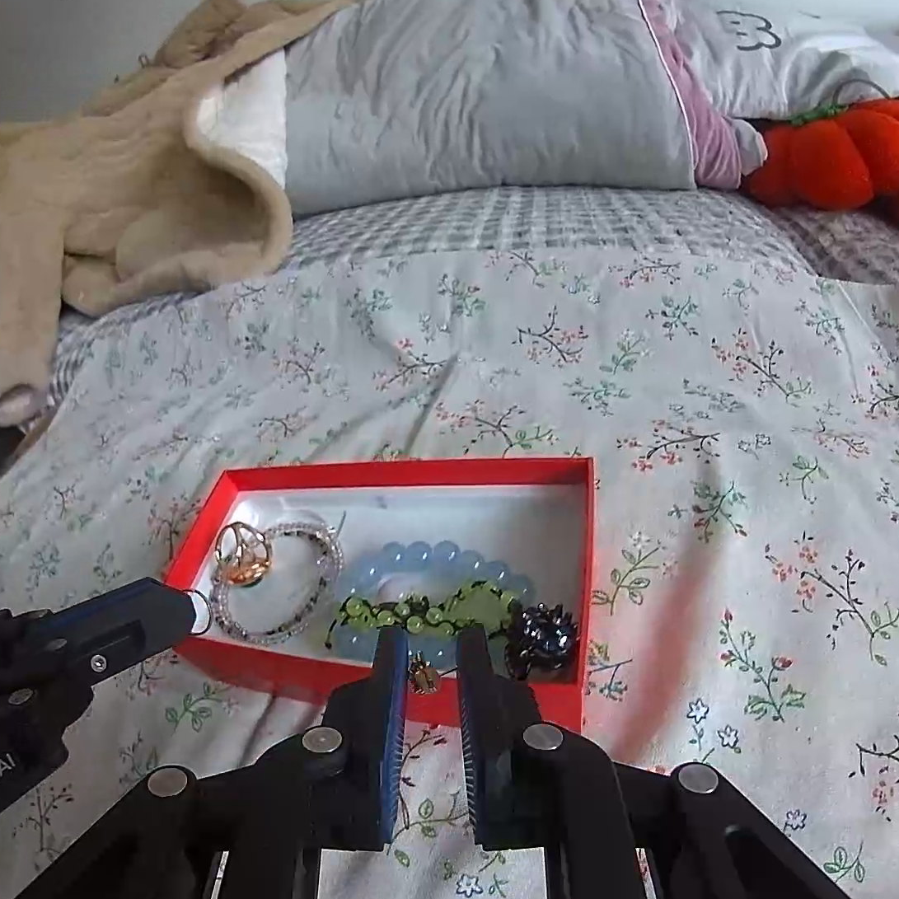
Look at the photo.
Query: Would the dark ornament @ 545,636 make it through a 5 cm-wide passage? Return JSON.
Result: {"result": true}
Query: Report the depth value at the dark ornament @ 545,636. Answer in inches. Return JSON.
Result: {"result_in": 5.5}
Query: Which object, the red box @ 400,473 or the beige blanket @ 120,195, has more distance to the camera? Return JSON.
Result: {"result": "beige blanket"}
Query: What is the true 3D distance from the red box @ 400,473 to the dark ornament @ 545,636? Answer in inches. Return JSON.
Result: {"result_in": 3.9}
